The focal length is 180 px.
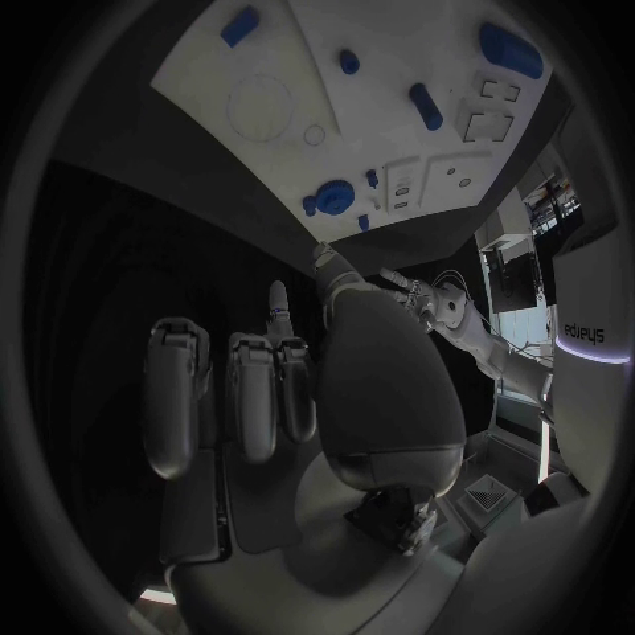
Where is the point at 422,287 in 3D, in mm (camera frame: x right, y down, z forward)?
(249, -54, 360)

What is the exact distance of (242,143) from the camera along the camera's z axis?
0.15m

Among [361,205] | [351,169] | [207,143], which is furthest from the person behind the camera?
[361,205]

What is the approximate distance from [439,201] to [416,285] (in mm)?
153

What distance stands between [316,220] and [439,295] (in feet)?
1.05

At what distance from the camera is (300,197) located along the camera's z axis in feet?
0.81

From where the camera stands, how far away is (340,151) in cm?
17.7

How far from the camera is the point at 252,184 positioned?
0.21 m

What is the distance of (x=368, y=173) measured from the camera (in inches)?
8.34

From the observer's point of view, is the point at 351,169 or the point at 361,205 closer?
the point at 351,169

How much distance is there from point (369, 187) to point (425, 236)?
0.28m

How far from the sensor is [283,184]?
217 millimetres

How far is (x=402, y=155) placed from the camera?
0.594ft

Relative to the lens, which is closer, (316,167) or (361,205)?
(316,167)

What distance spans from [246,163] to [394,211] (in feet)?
0.86

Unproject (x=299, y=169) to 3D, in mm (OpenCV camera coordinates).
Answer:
(-17, -150, 198)

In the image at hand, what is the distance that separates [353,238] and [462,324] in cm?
34.6

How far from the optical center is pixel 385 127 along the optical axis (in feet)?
0.45

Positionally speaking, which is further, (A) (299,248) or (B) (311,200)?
(A) (299,248)

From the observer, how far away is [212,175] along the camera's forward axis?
0.577 ft

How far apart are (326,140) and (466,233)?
1.671ft

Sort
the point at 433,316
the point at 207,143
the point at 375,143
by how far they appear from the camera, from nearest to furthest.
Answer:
the point at 207,143, the point at 375,143, the point at 433,316

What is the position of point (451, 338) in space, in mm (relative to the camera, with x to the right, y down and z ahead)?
(381, 46, 402)
